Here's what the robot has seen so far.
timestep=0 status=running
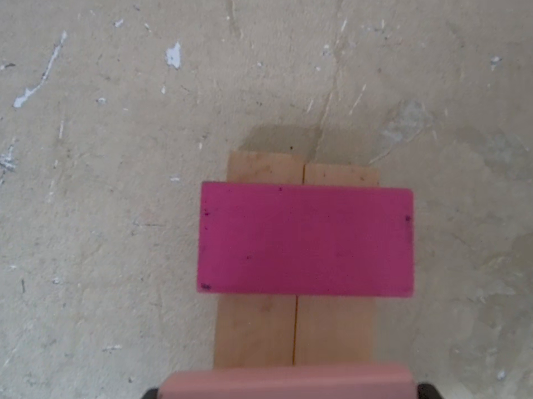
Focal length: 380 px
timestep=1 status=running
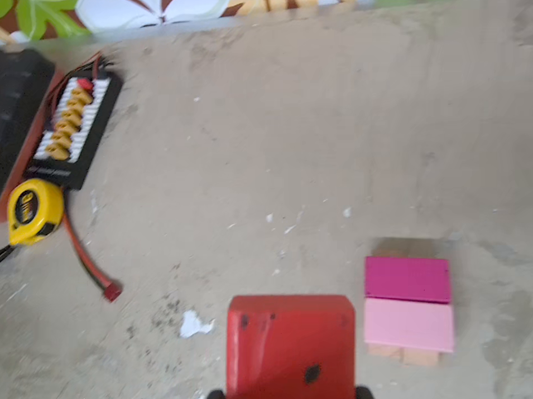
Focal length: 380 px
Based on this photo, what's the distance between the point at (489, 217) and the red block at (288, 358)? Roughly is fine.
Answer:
28 cm.
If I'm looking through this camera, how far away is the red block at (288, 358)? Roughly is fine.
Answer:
9 cm.
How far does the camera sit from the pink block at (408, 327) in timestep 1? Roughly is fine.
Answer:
26 cm.
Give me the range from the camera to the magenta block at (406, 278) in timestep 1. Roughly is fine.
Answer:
27 cm.
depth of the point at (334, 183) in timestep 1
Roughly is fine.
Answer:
35 cm.
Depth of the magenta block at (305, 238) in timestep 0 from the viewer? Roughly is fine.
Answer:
10 cm.
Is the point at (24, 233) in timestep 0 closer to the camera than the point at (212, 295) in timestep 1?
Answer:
Yes.
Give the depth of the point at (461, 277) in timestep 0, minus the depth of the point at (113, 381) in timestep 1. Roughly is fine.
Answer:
-20 cm.
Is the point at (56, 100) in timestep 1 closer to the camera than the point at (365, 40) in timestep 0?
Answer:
No.
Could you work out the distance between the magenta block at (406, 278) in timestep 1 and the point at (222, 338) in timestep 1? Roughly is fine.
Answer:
16 cm.
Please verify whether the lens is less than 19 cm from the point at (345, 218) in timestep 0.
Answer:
Yes.
